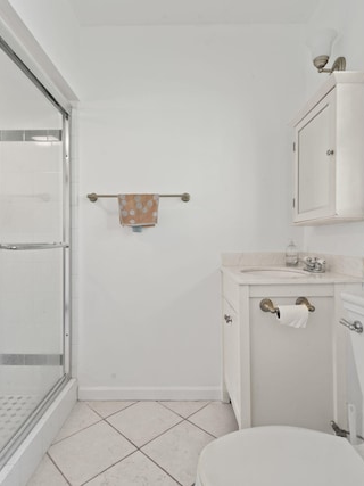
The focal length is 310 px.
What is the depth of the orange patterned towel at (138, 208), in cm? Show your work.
Opposite edges: (118, 210), (158, 210)
Real span ≈ 23.8 cm
Apparent span = 158 - 118 = 40 px
Depth = focal length · real span / apparent span = 310 · 23.8 / 40 = 184.4 cm
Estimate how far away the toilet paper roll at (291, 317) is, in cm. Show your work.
Opposite edges: (278, 316), (309, 316)
Real span ≈ 12.6 cm
Apparent span = 309 - 278 = 31 px
Depth = focal length · real span / apparent span = 310 · 12.6 / 31 = 126.0 cm
